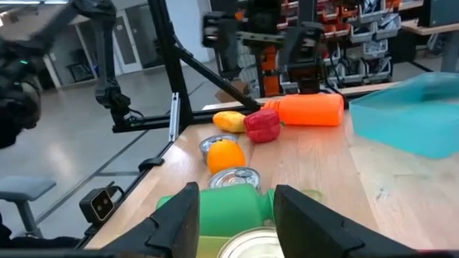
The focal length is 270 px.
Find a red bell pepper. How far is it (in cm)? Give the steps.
Pixel: (262, 123)
Edges: (246, 129), (280, 122)
Size in pixels = sqrt((280 - 246)^2 + (129 - 122)^2) = 35 px
True size: about 7.9 cm
Distance = focal length * true size / size in pixels = 270 * 7.9 / 35 = 60.9 cm
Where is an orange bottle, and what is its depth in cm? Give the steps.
Pixel: (316, 109)
Edges: (303, 94), (303, 125)
Size in pixels = 125 - 94 = 31 px
True size: about 7.1 cm
Distance = focal length * true size / size in pixels = 270 * 7.1 / 31 = 61.8 cm
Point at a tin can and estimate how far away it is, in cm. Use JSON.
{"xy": [251, 255], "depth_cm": 23.4}
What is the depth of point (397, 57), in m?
3.37
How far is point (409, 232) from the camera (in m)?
0.31
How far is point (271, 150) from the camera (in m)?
0.57
